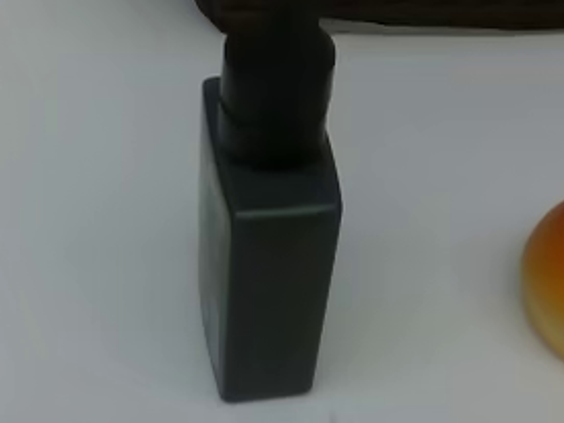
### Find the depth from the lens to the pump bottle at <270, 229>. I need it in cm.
34.3 centimeters.

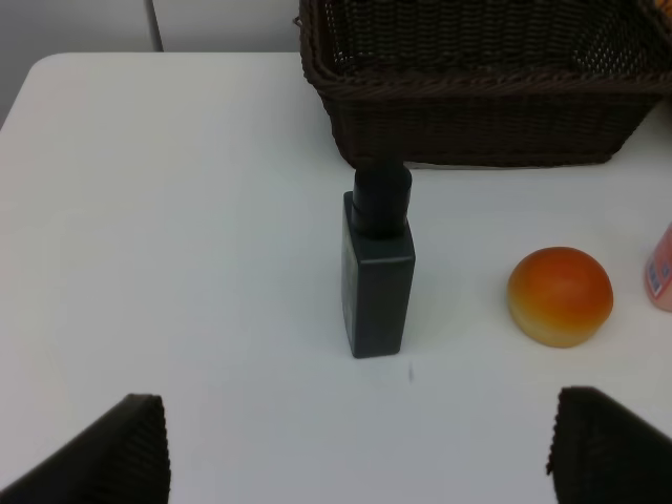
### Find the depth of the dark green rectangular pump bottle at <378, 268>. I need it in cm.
34.3 centimeters.

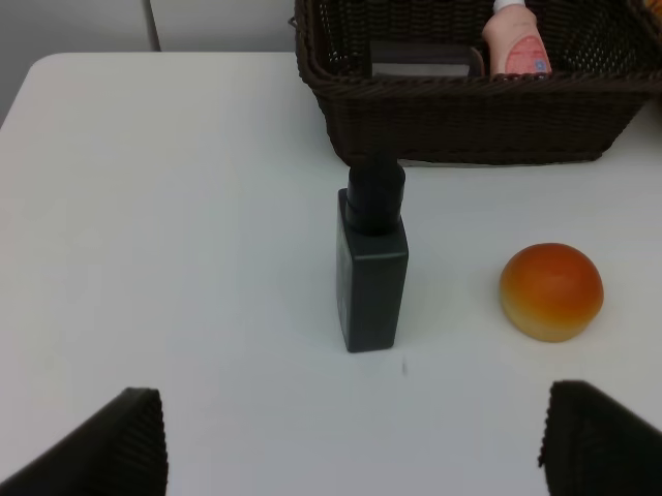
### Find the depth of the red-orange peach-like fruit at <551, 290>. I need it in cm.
41.6 centimeters.

